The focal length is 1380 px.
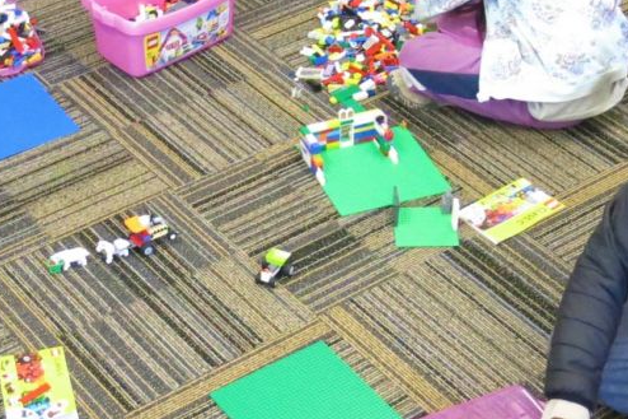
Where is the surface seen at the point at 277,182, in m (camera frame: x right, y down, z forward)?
(-0.08, -0.06, 3.12)

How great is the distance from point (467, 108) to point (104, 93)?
878 mm

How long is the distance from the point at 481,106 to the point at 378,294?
0.64 meters

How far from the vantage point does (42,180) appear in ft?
10.2

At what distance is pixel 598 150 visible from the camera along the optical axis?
323 centimetres

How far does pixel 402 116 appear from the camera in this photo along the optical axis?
10.9ft

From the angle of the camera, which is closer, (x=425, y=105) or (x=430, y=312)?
(x=430, y=312)

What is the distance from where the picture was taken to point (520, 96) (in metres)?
3.14

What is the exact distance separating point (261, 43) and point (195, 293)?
92 cm

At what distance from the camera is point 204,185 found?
3108mm

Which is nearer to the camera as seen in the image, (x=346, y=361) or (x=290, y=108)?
(x=346, y=361)

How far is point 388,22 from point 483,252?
85 cm

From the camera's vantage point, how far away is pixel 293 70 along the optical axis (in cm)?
344

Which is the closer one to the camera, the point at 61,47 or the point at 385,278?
the point at 385,278

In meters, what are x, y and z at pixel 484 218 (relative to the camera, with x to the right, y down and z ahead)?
(0.38, 0.02, 3.02)

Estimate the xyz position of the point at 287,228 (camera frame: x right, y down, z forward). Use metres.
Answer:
(-0.06, 0.04, 3.00)

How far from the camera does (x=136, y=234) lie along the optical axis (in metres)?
2.92

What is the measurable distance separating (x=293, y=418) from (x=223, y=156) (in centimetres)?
82

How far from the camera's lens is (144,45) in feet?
10.9

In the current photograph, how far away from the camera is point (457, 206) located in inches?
119

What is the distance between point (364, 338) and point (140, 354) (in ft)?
1.46
